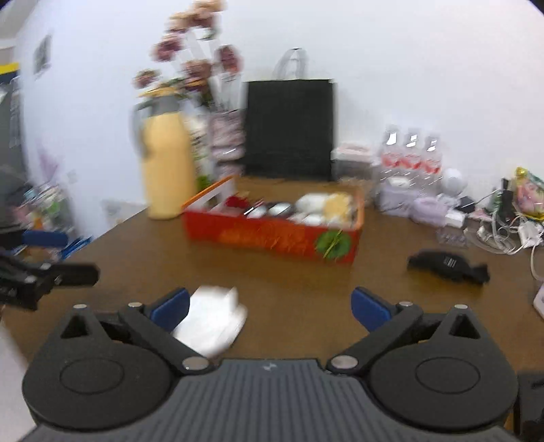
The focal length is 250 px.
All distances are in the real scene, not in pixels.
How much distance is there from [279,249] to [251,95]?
1.459 ft

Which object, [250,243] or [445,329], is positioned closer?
[445,329]

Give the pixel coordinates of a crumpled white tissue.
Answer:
(211, 320)

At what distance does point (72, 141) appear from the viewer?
111.5 centimetres

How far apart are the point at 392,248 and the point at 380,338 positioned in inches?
16.74

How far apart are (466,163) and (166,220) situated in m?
0.84

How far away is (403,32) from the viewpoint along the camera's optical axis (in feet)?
1.54

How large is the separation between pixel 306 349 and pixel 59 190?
1907 millimetres

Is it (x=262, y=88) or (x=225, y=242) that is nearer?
(x=225, y=242)

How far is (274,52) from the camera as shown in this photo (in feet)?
2.04

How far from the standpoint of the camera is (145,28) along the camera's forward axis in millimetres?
691

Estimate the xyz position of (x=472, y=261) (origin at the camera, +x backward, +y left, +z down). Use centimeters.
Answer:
(-38.7, -40.0, 6.7)

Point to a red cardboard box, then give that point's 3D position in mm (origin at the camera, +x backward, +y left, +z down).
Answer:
(272, 238), at (-416, -1, 17)

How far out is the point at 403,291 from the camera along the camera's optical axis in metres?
0.34

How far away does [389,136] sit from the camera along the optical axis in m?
0.62

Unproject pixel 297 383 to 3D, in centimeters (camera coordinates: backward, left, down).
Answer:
(-4.9, -0.6, 3.5)

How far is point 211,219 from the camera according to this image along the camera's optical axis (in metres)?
0.43

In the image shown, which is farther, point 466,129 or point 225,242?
point 466,129

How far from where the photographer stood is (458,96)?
49.2 cm
